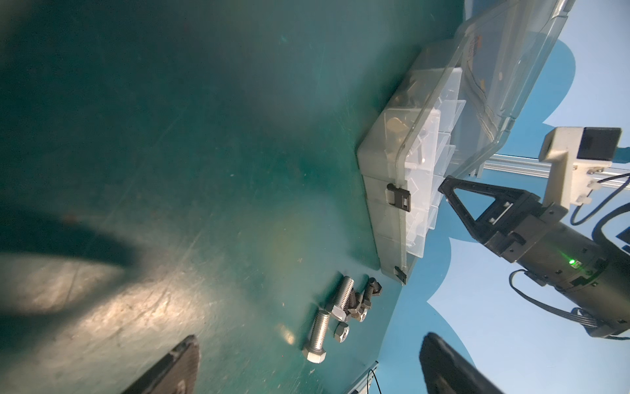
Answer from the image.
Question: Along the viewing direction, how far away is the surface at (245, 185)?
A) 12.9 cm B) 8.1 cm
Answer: A) 12.9 cm

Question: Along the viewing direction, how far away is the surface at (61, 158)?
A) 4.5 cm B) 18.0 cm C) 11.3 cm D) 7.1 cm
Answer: D) 7.1 cm

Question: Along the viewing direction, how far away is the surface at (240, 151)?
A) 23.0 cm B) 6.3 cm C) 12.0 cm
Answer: C) 12.0 cm

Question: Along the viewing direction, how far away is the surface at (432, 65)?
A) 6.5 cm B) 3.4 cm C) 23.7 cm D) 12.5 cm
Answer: C) 23.7 cm

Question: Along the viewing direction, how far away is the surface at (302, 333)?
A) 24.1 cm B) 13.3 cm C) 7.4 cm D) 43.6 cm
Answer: A) 24.1 cm

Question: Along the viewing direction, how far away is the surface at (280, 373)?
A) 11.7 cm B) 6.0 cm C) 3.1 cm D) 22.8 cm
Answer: D) 22.8 cm

